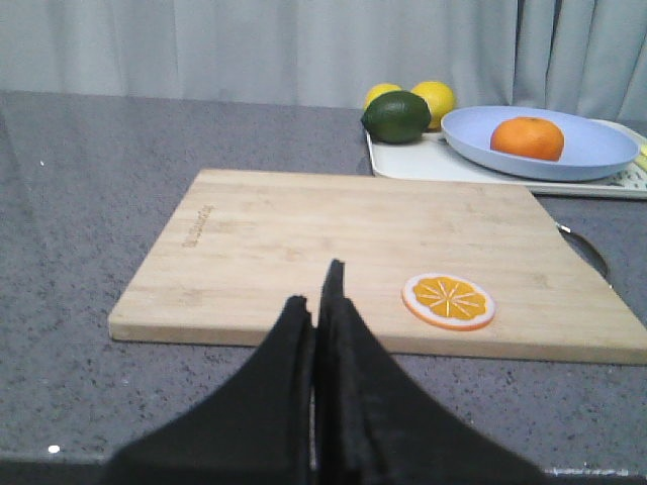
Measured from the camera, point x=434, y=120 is 68.0 cm away.
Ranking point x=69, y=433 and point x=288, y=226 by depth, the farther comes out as point x=288, y=226.
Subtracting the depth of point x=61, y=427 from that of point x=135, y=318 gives 5.0 cm.
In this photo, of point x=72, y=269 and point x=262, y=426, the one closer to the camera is point x=262, y=426.
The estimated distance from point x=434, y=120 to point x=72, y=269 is 49.0 cm.
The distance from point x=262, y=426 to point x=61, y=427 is 23.2 cm.
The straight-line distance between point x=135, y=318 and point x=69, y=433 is 7.1 cm.
